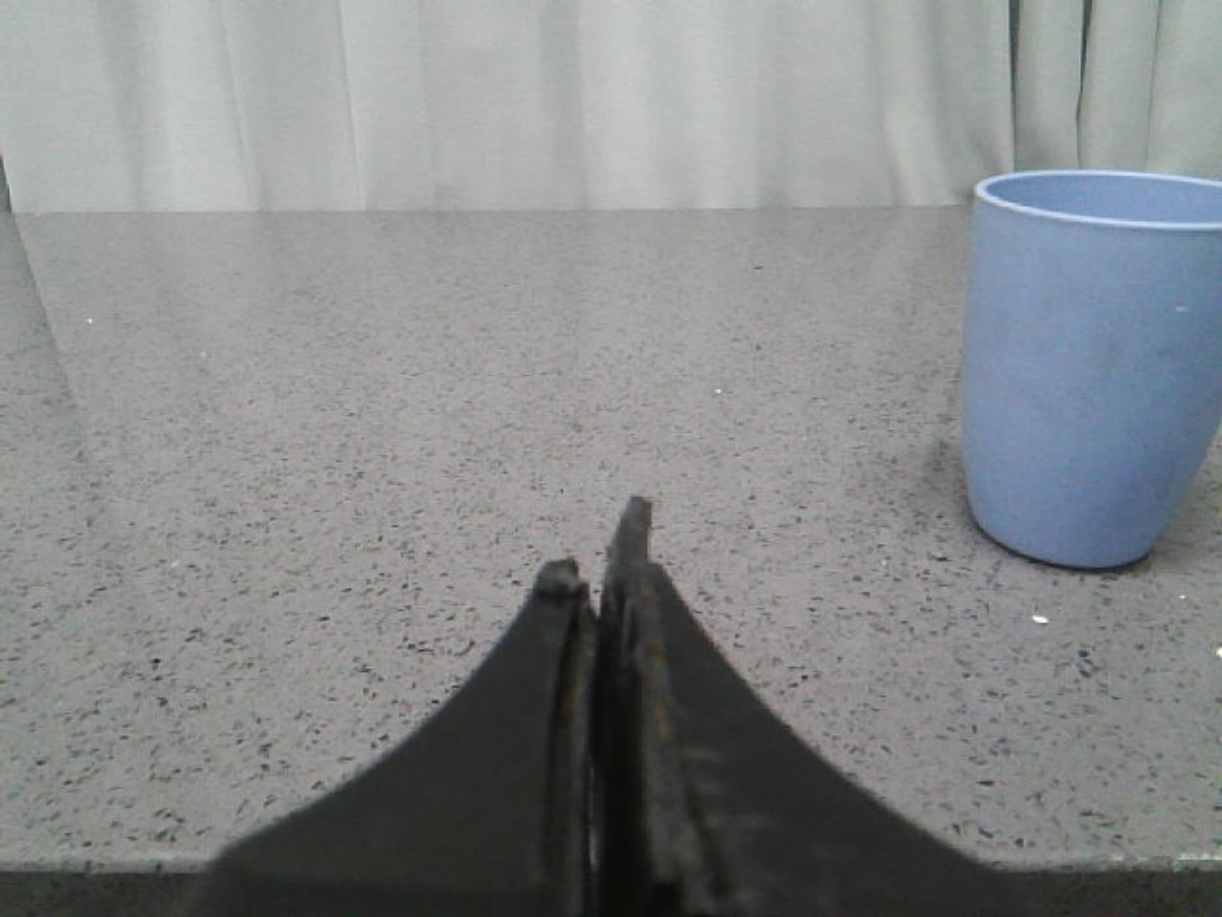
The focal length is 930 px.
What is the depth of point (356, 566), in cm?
28.7
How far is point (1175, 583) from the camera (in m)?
0.274
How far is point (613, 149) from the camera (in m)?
0.754
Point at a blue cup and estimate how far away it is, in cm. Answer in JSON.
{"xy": [1089, 363], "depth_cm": 24.6}
